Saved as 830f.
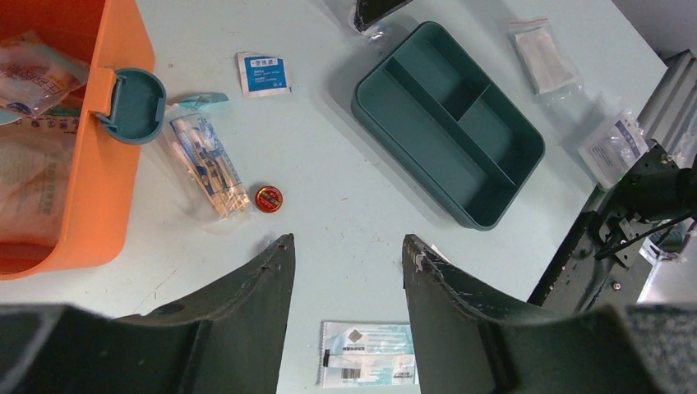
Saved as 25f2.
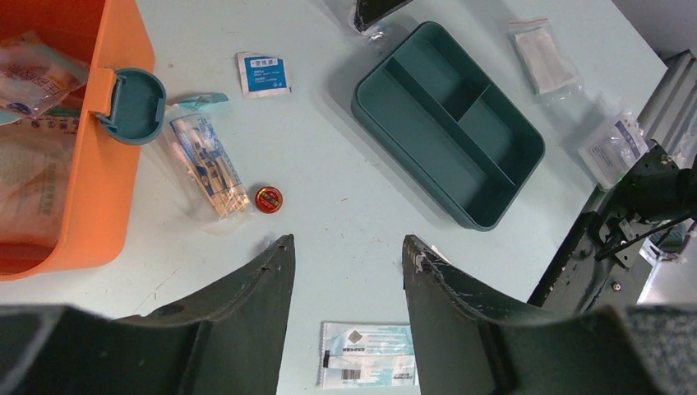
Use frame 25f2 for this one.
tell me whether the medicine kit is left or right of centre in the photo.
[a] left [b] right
a
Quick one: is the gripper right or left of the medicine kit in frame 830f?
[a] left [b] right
b
